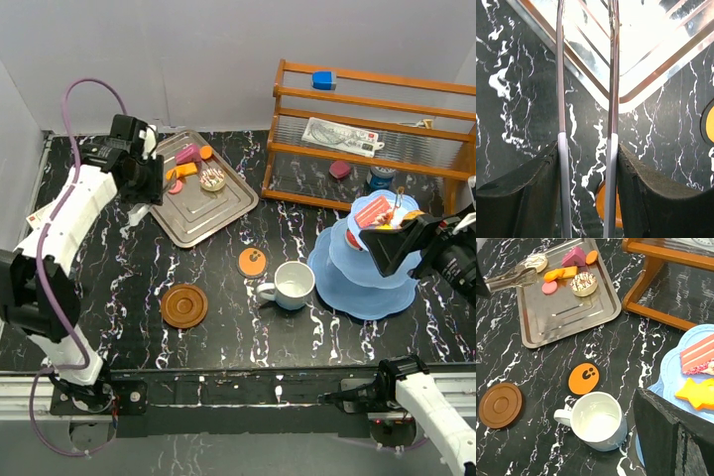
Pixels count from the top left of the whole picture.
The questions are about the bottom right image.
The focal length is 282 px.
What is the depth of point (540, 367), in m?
0.666
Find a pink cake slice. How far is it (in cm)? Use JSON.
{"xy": [712, 349], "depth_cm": 31.1}
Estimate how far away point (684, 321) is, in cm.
57.2
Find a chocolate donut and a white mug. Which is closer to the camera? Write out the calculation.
Chocolate donut: at (583, 283), depth: about 71.8 cm
White mug: at (597, 422), depth: about 51.1 cm
Comparison: 51.1 < 71.8
Closer to the camera: white mug
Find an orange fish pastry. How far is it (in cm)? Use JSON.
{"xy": [707, 394], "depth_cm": 30.2}
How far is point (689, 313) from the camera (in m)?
0.607
